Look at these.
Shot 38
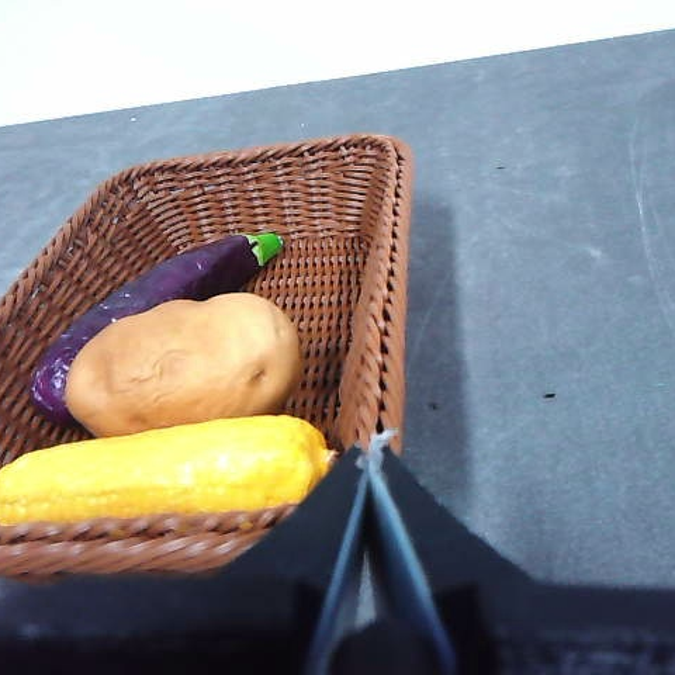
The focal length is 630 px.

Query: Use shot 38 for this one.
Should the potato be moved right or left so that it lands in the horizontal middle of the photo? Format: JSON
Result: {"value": "right"}
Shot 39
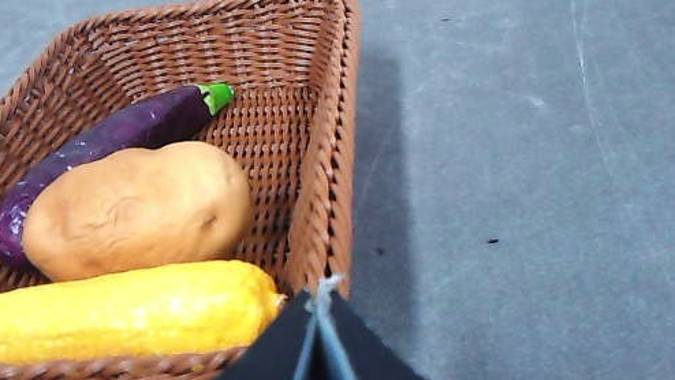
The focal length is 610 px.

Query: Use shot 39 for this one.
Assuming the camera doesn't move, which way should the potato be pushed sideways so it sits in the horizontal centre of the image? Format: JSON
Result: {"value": "right"}
